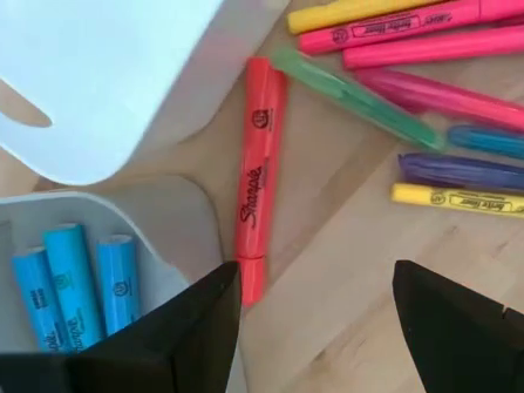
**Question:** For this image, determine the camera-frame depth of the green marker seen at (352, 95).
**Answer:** 16.1 centimeters.

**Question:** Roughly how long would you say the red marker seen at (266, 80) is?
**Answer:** I'd say 11.8 centimeters.

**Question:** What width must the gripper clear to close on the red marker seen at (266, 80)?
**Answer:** It's about 1.6 centimeters across.

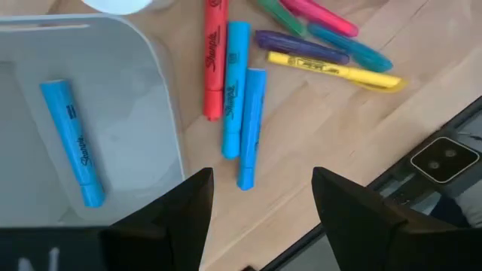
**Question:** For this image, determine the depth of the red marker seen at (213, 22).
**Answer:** 18.5 centimeters.

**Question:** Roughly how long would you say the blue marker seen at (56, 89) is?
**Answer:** I'd say 11.9 centimeters.

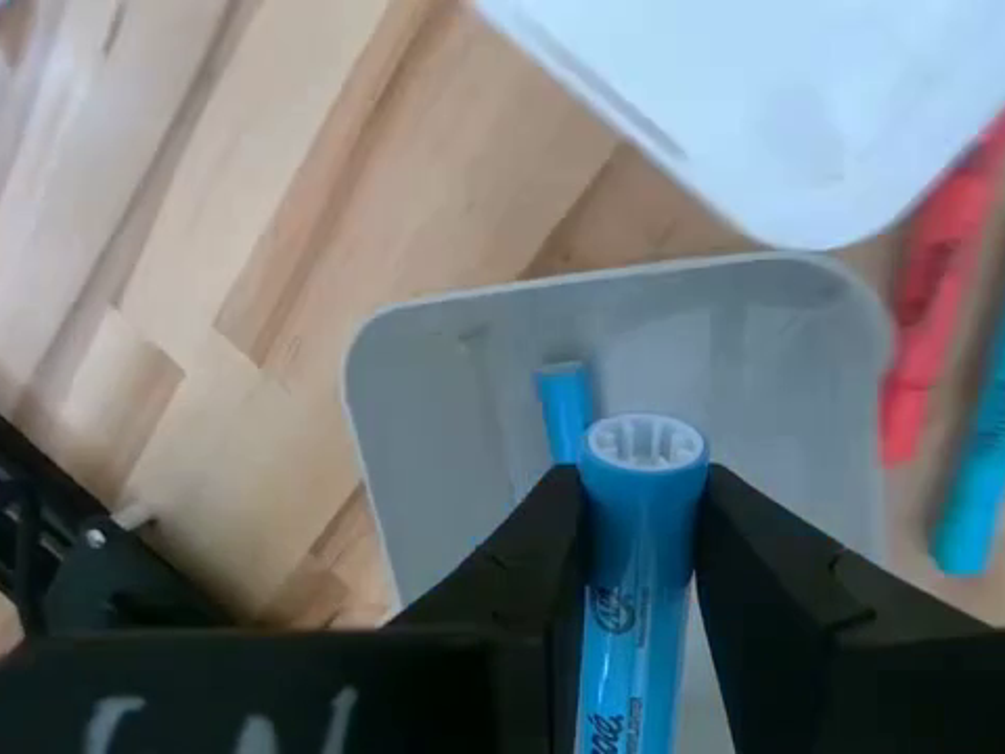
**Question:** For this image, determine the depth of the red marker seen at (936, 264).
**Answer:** 19.7 centimeters.

